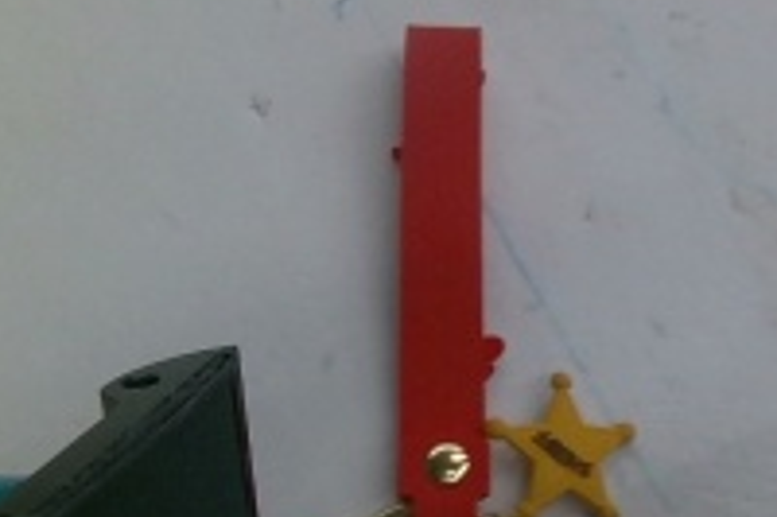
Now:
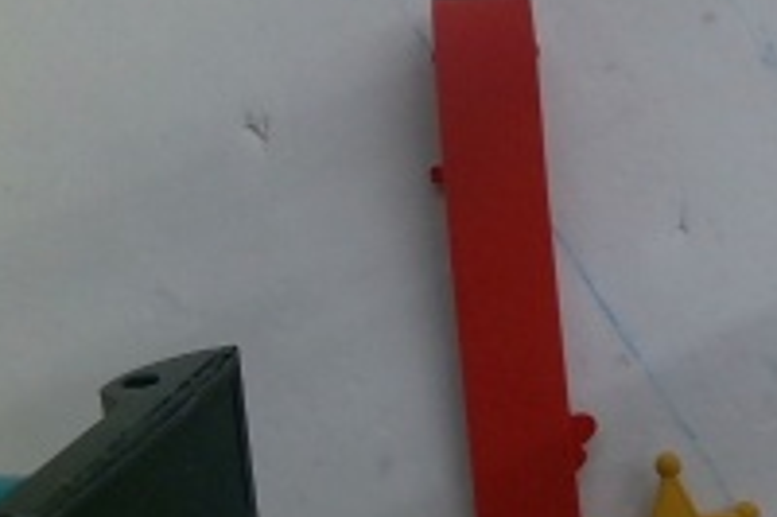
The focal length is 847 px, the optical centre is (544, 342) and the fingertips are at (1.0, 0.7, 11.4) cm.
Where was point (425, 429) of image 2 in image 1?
[364, 340]
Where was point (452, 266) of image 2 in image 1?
[401, 211]
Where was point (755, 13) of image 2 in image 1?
[655, 76]
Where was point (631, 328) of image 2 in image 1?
[540, 283]
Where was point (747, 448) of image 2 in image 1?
[629, 386]
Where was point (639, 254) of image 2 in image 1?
[552, 232]
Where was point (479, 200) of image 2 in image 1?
[428, 177]
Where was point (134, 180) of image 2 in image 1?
[156, 134]
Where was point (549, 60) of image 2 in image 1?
[494, 86]
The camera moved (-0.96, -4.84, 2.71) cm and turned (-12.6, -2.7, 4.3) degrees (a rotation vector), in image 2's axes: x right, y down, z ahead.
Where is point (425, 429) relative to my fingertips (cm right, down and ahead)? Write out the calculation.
In image 1: (364, 340)
Lens distortion: small
Without the rotation = (364, 340) rotated by (12.6, 2.7, -4.3) degrees = (395, 164)
Shift in y = 164 - 429 = -265 px
Pixels from centre = 164 - 342 = -178 px
Depth = (focal length * move down - pixels from centre * move ahead) / shift = (847 * (-4.84) - (-178) * 2.71) / (-265) = (-4099.48 - (-482.38)) / (-265) = -3617.1 / (-265) = 13.6 cm
Right of the camera = (x - centre x) * depth / focal length = (425 - 544) * 13.6 / 847 = -1.9 cm
Down from the camera = (y - centre y) * depth / focal length = (429 - 342) * 13.6 / 847 = 1.4 cm
Offset = (right, down, depth) - fingertips = (-1.9, 1.4, 13.6) - (1.0, 0.7, 11.4) = (-2.9, 0.7, 2.2) cm
If I closed now, would that point be between the fingertips? no
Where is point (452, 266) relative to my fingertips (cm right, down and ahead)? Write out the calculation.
In image 1: (401, 211)
Lens distortion: small
Without the rotation = (401, 211) rotated by (12.6, 2.7, -4.3) degrees = (417, 23)
Shift in y = 23 - 266 = -243 px
Pixels from centre = 23 - 342 = -319 px
Depth = (focal length * move down - pixels from centre * move ahead) / shift = (847 * (-4.84) - (-319) * 2.71) / (-243) = (-4099.48 - (-864.49)) / (-243) = -3234.99 / (-243) = 13.3 cm
Right of the camera = (x - centre x) * depth / focal length = (452 - 544) * 13.3 / 847 = -1.4 cm
Down from the camera = (y - centre y) * depth / focal length = (266 - 342) * 13.3 / 847 = -1.2 cm
Offset = (right, down, depth) - fingertips = (-1.4, -1.2, 13.3) - (1.0, 0.7, 11.4) = (-2.4, -1.9, 1.9) cm
If I closed now, would that point be between the fingertips? no
